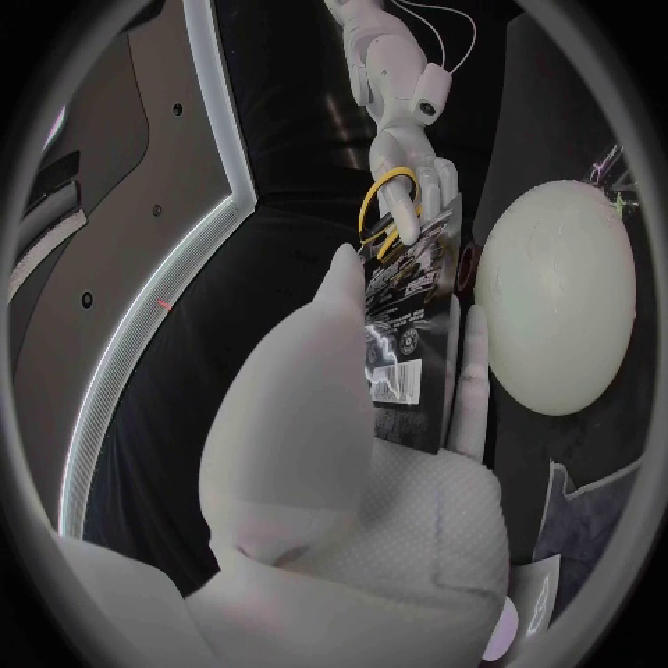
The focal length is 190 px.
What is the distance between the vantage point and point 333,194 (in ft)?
3.682

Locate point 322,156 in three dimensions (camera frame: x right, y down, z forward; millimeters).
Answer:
(-84, -846, 959)

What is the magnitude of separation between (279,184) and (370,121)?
0.719 meters

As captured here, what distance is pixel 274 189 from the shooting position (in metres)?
1.198

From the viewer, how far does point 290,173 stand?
1.081 metres

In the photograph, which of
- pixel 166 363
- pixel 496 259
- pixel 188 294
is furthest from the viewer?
pixel 188 294

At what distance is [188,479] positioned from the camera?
1.650 ft

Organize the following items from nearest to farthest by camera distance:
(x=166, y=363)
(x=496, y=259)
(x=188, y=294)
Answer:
(x=496, y=259) < (x=166, y=363) < (x=188, y=294)

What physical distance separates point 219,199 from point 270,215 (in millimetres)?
388

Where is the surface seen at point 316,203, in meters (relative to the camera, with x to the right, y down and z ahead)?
(-0.132, -0.690, 1.166)

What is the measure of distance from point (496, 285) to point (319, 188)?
1263 millimetres

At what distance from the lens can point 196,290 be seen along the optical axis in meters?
0.986

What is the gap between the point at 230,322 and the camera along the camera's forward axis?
83.0cm

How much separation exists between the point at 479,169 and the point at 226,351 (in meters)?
1.393

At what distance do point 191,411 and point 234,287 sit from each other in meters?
0.559

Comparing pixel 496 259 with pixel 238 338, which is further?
pixel 238 338

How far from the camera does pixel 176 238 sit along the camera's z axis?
0.889 meters

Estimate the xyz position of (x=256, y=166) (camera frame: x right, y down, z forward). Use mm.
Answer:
(-565, -941, 1086)

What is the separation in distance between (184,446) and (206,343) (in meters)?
0.394

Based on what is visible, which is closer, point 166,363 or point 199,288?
point 166,363

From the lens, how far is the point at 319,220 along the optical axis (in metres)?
1.109

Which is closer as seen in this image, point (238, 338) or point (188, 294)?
point (238, 338)

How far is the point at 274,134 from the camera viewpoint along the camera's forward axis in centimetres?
90.0
